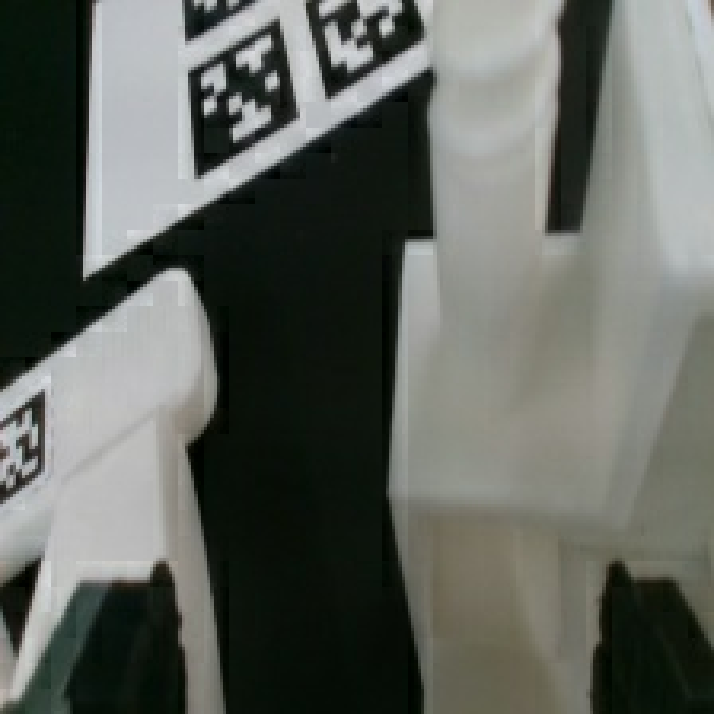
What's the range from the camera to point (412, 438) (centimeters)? ~8.4 centimeters
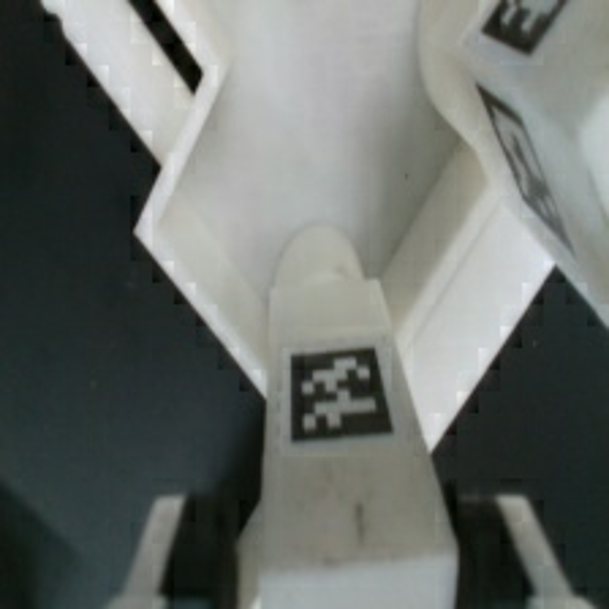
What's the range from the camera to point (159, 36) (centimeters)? ~12.8 centimeters
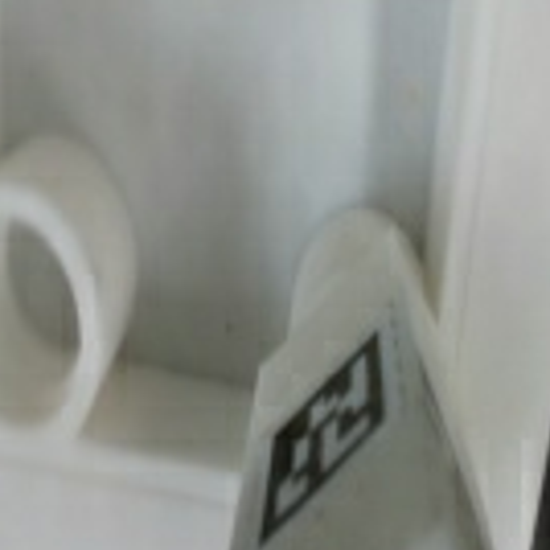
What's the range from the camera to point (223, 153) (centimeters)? ~14.9 centimeters
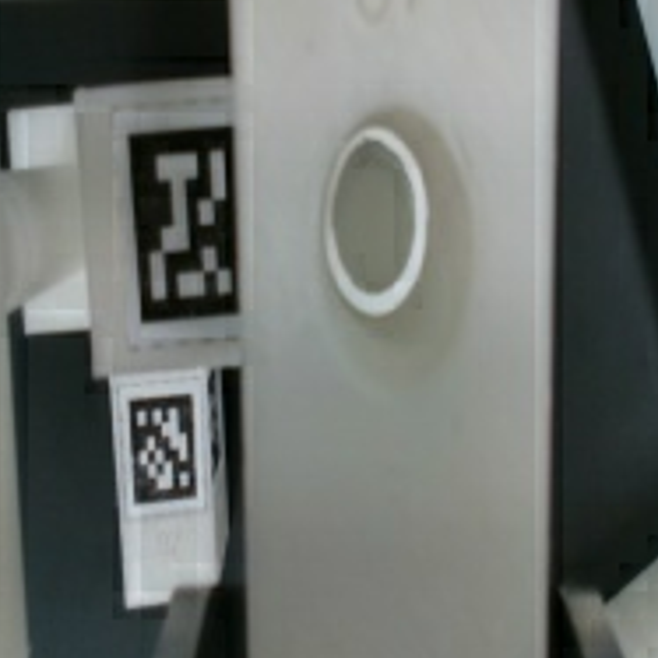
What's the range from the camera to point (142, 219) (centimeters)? ~10.6 centimeters
